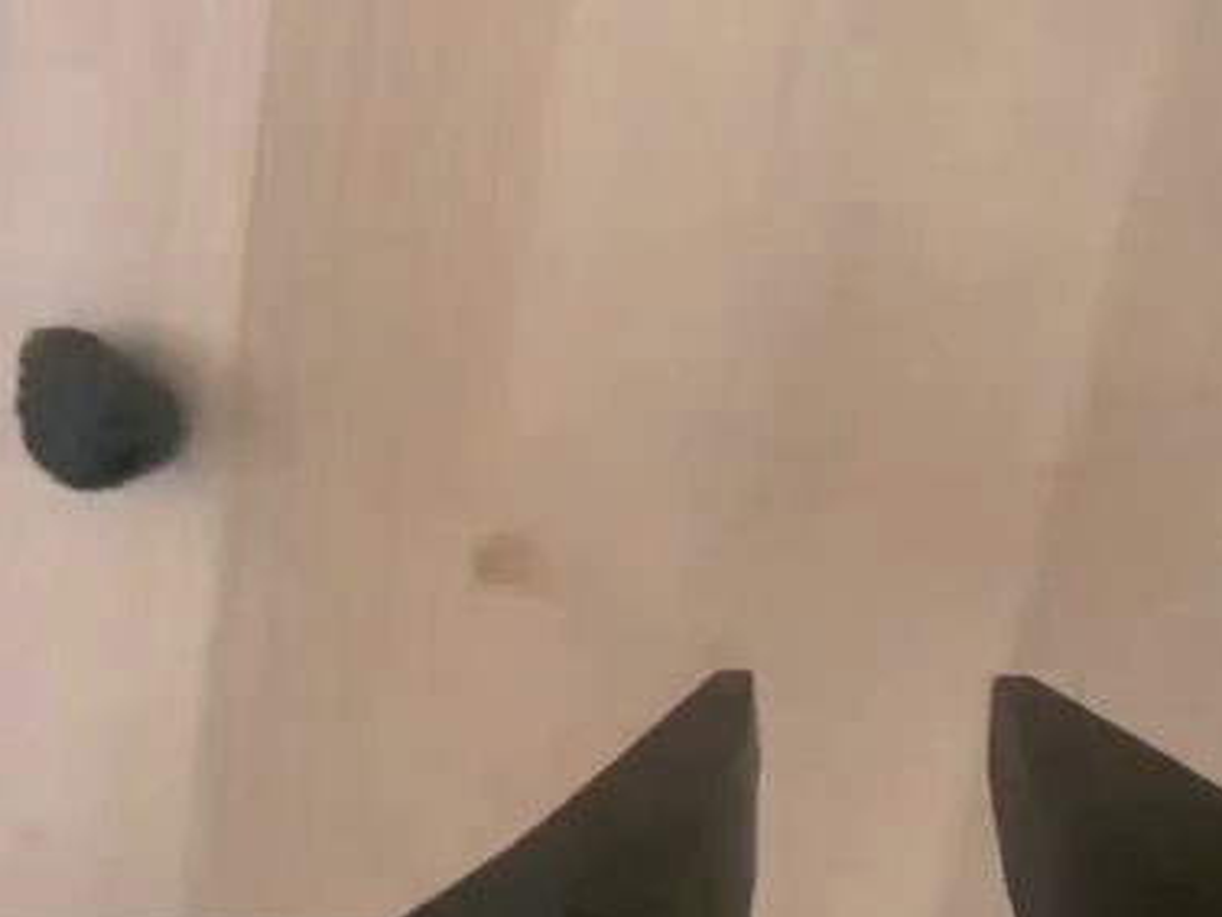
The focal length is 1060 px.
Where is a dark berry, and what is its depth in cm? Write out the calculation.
Pixel: (92, 408)
Edges: (37, 460), (136, 361)
Apparent size = sqrt((136 - 37)**2 + (460 - 361)**2) = 140 px
True size ~ 2.2 cm
Depth = focal length * true size / apparent size = 1060 * 2.2 / 140 = 16.7 cm
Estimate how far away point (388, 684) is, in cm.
19.2
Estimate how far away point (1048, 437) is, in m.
0.176
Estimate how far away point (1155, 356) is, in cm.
17.2
